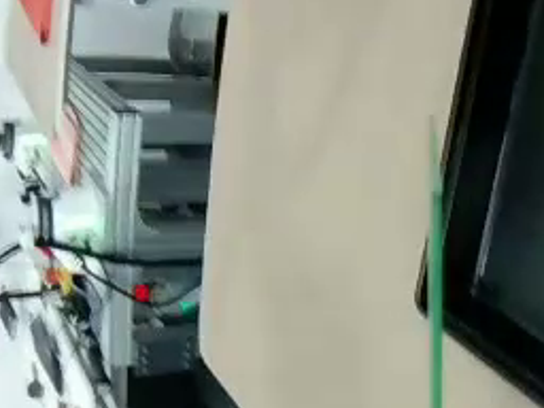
Which is the more distant of pixel x=355, y=360 and pixel x=77, y=62? Use a full sentence.
=> As for pixel x=355, y=360 and pixel x=77, y=62, the farther away is pixel x=77, y=62.
Could you figure out which of pixel x=45, y=90 and pixel x=311, y=162 is farther away? Use a full sentence.
=> Between pixel x=45, y=90 and pixel x=311, y=162, the greater distance from the camera belongs to pixel x=45, y=90.
Of pixel x=62, y=154 and pixel x=328, y=162, which one is farther from the camera? Use a full sentence.
=> Of pixel x=328, y=162 and pixel x=62, y=154, the one with the larger depth is pixel x=62, y=154.
Find the distance between pixel x=462, y=145 and the camera. Use a full sentence.
=> Pixel x=462, y=145 has a depth from the camera of 357 mm.
Pixel x=311, y=162 is how far from pixel x=62, y=154? Use a full sentence.
=> Between pixel x=62, y=154 and pixel x=311, y=162, the distance is 1660 mm.
Between pixel x=45, y=90 and pixel x=328, y=162, how far is it? Use a full sentence.
=> Measured point to point, pixel x=328, y=162 and pixel x=45, y=90 are 1220 mm apart.
